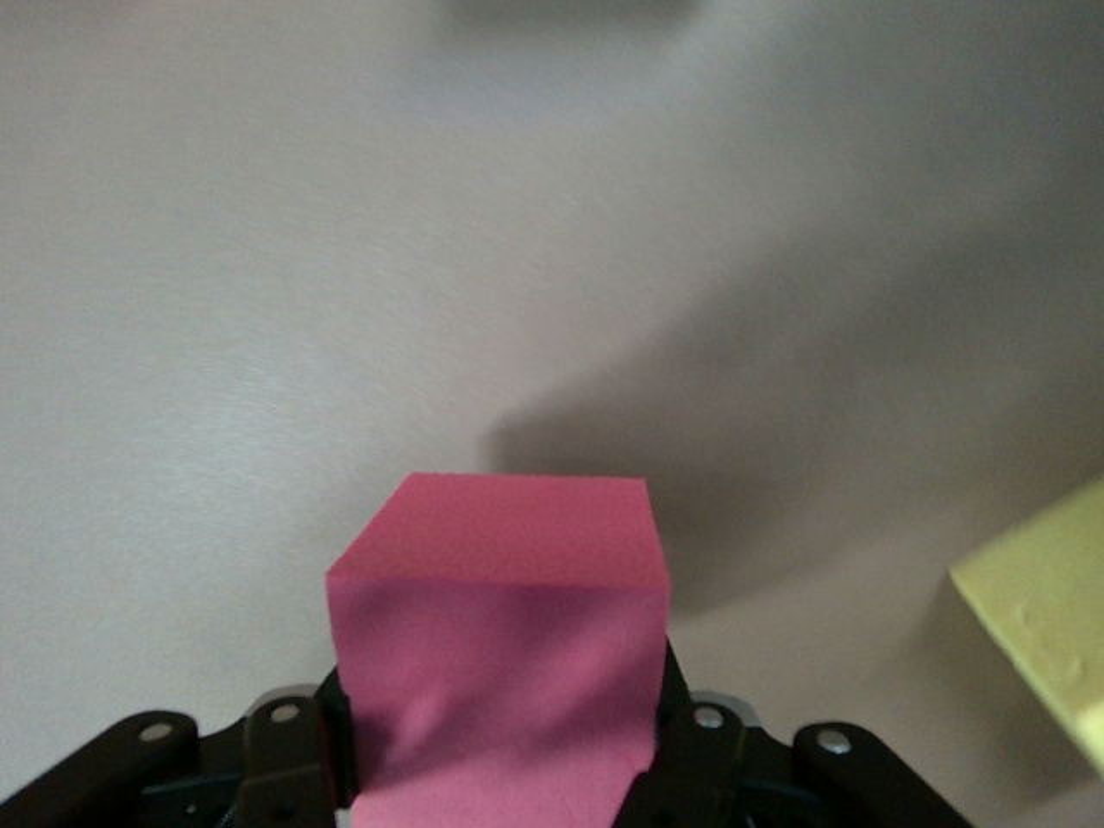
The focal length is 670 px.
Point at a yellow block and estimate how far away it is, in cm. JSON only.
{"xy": [1032, 585], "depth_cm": 15.8}
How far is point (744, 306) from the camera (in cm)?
17.0
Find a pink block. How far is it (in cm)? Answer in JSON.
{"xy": [501, 599], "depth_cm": 11.0}
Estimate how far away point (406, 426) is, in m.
0.192
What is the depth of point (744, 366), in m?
0.174
